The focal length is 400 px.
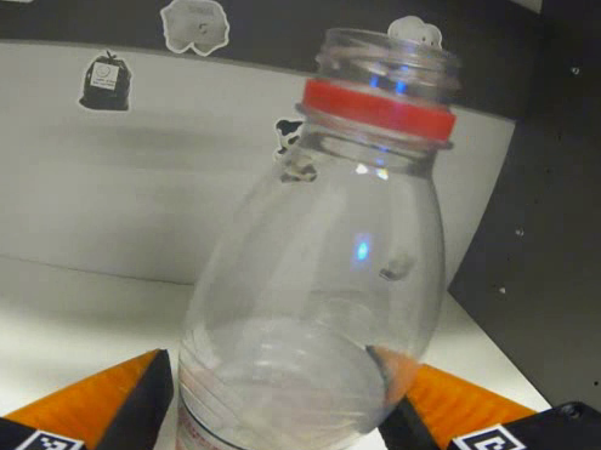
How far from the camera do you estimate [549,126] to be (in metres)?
0.266

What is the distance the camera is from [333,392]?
3.78 inches

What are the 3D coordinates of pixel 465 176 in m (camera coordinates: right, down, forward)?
(0.150, -0.045, 0.325)

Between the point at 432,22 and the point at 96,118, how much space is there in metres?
0.260

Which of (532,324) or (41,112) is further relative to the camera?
(532,324)

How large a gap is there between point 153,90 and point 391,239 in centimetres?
21.3

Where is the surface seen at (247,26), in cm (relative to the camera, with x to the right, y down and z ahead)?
(-3.3, -14.6, 21.9)

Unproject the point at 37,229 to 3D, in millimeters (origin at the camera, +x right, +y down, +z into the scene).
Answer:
(-216, 13, 269)

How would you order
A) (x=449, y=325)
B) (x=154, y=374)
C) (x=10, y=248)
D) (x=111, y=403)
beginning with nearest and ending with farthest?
(x=111, y=403), (x=154, y=374), (x=10, y=248), (x=449, y=325)

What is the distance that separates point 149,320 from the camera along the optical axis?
27.5 centimetres

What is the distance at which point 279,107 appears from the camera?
25.7 centimetres

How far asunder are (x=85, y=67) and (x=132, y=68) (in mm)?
34

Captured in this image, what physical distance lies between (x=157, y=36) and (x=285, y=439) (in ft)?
0.830

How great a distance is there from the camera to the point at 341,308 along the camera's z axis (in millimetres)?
91

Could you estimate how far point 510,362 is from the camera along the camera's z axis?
288 millimetres

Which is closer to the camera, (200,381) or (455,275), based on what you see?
(200,381)

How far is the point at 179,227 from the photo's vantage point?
0.296 metres

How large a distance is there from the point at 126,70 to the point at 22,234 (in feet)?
0.604

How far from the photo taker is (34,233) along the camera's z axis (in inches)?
10.67

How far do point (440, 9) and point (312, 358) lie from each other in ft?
0.925

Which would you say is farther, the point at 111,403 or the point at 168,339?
the point at 168,339

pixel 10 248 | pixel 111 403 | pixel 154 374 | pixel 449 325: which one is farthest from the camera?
pixel 449 325

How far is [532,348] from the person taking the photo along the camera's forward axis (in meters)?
0.266
